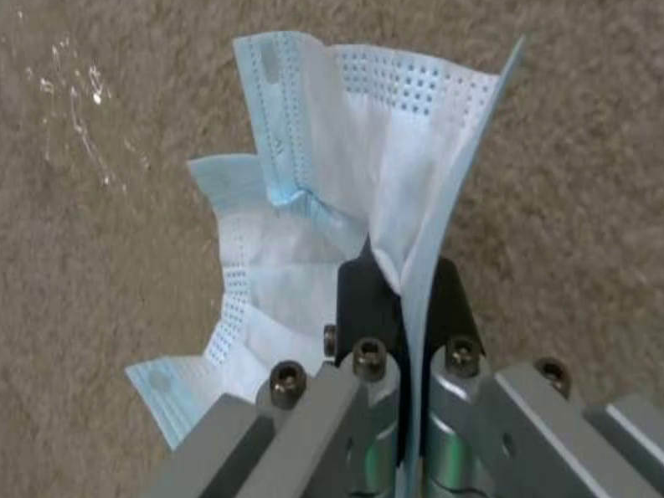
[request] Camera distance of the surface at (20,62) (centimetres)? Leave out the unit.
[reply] 17.9
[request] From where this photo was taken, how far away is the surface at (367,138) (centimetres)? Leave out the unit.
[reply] 12.8
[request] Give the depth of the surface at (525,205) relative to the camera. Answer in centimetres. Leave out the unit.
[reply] 12.9
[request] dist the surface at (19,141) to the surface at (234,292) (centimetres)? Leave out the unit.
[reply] 10.9
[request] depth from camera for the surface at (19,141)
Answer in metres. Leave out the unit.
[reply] 0.181
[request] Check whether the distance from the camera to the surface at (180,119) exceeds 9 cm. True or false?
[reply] true
